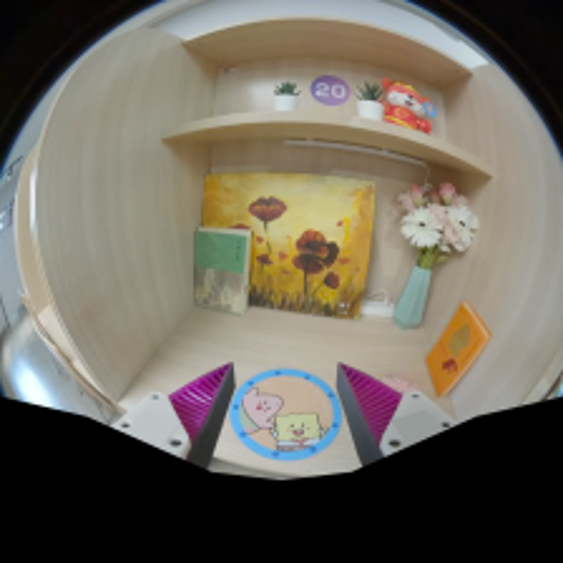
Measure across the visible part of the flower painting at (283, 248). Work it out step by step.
Actual size ≈ 38.5 cm
Edges: (278, 308), (291, 175)
Apparent size = √((291 - 278)² + (308 - 175)²) = 134 px
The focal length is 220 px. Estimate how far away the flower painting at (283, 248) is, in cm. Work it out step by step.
Distance from the camera = focal length · actual size / apparent size = 220 · 38.5 / 134 = 63.2 cm
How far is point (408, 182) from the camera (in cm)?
51.7
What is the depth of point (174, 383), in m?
0.41
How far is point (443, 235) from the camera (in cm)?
41.4
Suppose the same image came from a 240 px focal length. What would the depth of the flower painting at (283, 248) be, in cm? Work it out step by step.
Distance from the camera = focal length · actual size / apparent size = 240 · 38.5 / 134 = 69.0 cm
